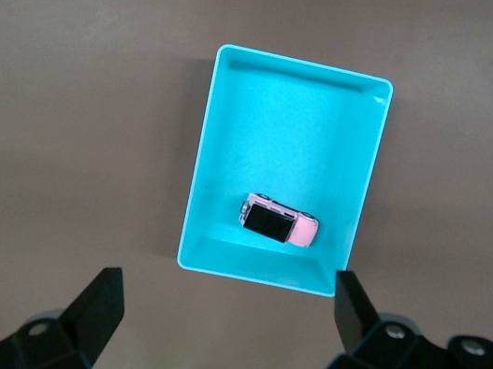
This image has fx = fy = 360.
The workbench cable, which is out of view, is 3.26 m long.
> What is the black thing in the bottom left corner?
A gripper finger
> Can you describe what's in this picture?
A small pink and black toy car sits inside a bright blue tray on a plain brownish-grey surface, with two black gripper fingers at the bottom edge.
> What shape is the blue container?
Rectangular with rounded corners
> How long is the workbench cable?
3.26 m
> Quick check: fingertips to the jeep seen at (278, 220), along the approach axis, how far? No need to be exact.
Around 0.38m forward.
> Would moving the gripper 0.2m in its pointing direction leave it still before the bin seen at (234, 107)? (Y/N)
Y
